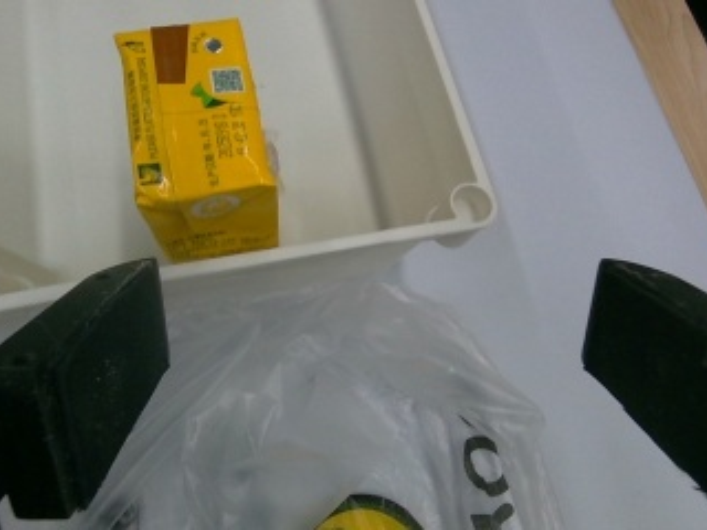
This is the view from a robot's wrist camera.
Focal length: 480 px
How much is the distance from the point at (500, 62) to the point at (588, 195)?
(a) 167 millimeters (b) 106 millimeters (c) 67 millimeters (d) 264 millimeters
b
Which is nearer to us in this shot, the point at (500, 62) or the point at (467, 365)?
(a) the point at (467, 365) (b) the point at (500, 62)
a
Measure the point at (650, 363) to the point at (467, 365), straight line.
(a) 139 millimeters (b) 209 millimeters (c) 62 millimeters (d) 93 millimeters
d
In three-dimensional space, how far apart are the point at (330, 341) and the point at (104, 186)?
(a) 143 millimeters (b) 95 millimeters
a
